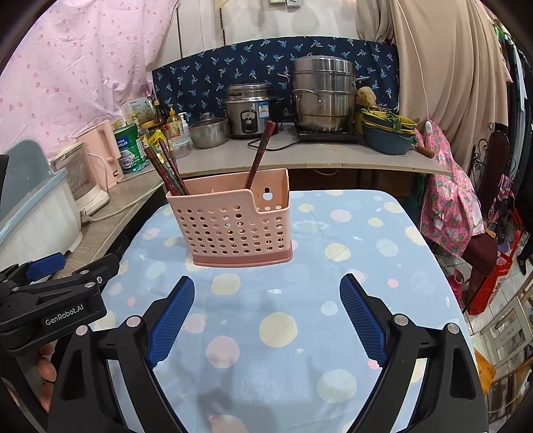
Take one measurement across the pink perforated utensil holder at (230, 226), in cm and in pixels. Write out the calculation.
Physical size: about 16.0 cm
Edges: (226, 174), (235, 267)
Size in the image = sqrt((235 - 226)^2 + (267 - 174)^2) = 93 px
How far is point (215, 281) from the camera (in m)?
0.334
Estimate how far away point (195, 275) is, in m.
0.345
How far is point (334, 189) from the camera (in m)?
0.778
